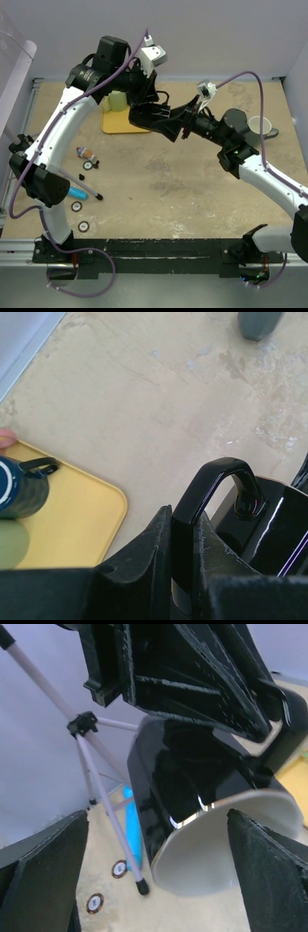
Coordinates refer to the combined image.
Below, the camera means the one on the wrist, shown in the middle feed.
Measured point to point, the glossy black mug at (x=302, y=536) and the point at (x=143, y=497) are 35 cm apart.
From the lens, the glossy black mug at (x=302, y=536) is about 13 cm away.
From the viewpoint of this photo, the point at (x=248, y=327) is 46 cm away.
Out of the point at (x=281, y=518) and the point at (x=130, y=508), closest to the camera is the point at (x=281, y=518).
